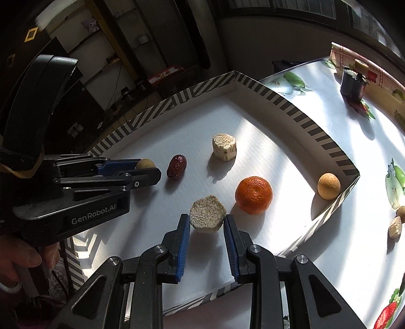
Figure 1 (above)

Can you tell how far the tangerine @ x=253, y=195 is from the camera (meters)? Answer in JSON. {"value_m": 0.121}
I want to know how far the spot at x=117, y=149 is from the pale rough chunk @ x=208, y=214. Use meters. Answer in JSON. {"value_m": 0.180}
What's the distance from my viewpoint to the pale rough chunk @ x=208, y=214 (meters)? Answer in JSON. {"value_m": 0.119}
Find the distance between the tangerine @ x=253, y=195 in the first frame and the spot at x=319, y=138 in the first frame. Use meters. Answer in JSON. {"value_m": 0.103}
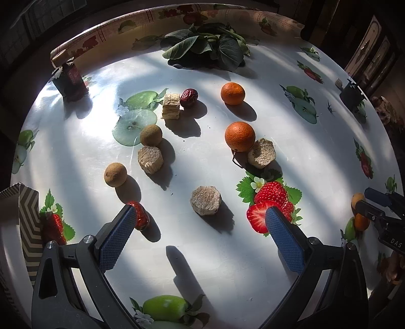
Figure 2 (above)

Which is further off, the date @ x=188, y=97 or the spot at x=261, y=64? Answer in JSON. {"value": "spot at x=261, y=64"}
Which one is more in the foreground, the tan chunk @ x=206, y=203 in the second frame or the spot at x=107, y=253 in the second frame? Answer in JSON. {"value": "spot at x=107, y=253 in the second frame"}
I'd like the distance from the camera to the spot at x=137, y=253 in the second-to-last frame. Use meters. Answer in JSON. {"value_m": 0.146}
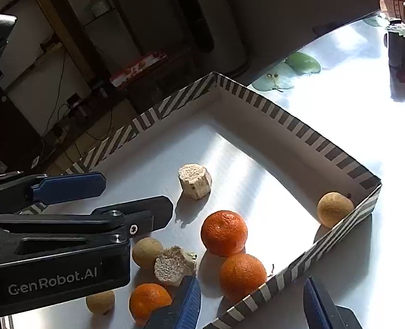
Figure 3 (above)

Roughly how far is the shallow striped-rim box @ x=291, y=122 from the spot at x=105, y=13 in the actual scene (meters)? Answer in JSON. {"value_m": 1.821}
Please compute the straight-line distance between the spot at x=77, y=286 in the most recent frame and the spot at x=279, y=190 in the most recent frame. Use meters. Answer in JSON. {"value_m": 0.176}
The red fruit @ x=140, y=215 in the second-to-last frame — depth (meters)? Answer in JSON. {"value_m": 0.125}
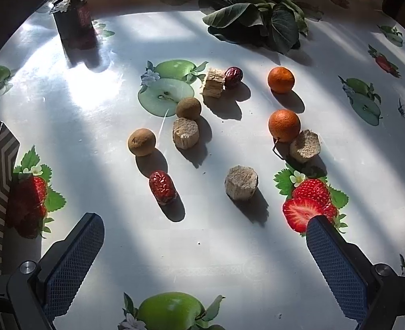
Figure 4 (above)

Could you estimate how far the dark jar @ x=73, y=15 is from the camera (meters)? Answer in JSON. {"value_m": 0.271}
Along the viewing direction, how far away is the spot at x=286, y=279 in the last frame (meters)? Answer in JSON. {"value_m": 0.177}
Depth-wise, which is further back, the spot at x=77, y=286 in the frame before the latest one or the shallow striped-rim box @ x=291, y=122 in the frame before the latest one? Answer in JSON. {"value": "shallow striped-rim box @ x=291, y=122 in the frame before the latest one"}
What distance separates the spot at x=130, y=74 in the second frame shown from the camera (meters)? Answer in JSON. {"value_m": 0.221}
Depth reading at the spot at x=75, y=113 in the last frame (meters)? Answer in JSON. {"value_m": 0.238}
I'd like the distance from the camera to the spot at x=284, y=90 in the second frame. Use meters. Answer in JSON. {"value_m": 0.222}
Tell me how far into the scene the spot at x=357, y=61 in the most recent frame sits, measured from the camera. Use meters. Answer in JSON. {"value_m": 0.336}
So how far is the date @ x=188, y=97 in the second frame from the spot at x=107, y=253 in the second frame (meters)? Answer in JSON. {"value_m": 0.175}
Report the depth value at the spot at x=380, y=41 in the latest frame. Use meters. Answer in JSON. {"value_m": 0.399}
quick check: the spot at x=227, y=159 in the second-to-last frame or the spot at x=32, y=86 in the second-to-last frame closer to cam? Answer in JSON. {"value": "spot at x=227, y=159 in the second-to-last frame"}
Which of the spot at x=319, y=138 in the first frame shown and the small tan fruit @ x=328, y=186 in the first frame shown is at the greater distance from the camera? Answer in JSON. {"value": "spot at x=319, y=138 in the first frame shown"}
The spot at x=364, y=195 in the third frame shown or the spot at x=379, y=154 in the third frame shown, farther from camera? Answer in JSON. {"value": "spot at x=379, y=154 in the third frame shown"}
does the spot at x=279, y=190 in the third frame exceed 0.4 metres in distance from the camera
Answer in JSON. {"value": false}
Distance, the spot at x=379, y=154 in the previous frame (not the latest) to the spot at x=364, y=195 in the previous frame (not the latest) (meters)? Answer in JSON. {"value_m": 0.066}
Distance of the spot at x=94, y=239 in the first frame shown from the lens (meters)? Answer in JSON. {"value_m": 0.166}
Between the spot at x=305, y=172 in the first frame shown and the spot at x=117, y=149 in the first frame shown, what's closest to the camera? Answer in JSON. {"value": "spot at x=305, y=172 in the first frame shown"}
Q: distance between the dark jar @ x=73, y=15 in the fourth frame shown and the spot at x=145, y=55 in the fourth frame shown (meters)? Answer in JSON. {"value_m": 0.135}
